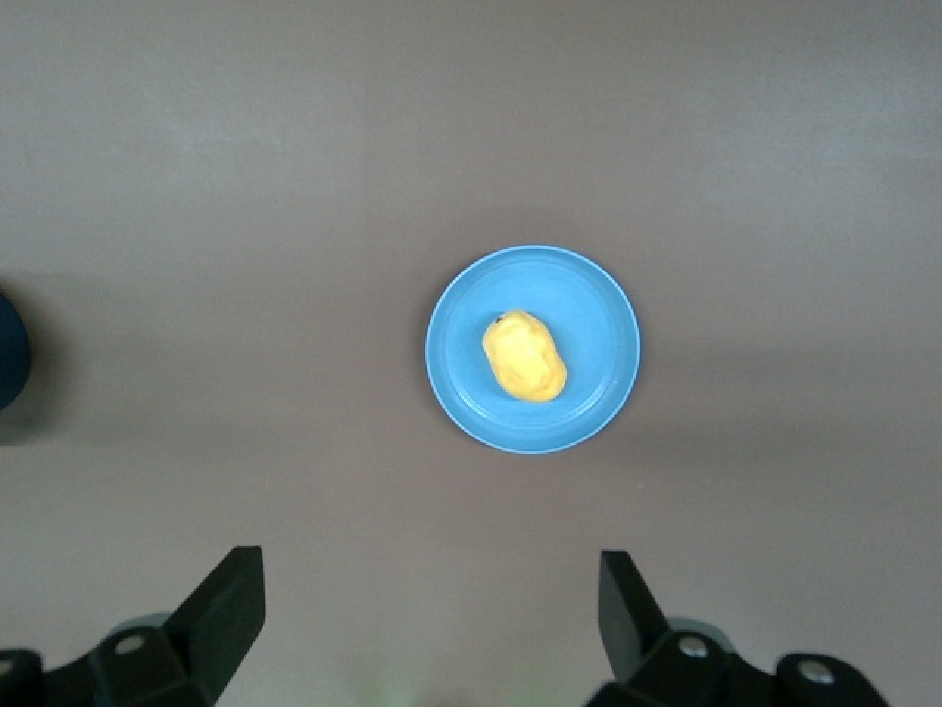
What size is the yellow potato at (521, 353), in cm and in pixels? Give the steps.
Real span ≈ 8.7 cm
Edges: (504, 314), (543, 401)
Apparent span = sqrt((543 - 504)^2 + (401 - 314)^2) = 95 px
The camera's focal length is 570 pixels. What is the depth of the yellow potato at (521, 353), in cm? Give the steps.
Distance from the camera = focal length * real span / apparent span = 570 * 8.7 / 95 = 52.2 cm
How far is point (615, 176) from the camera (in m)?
0.512
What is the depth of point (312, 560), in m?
0.612
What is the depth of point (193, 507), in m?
0.601
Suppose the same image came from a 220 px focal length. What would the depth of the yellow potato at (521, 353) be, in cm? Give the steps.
Distance from the camera = focal length * real span / apparent span = 220 * 8.7 / 95 = 20.1 cm
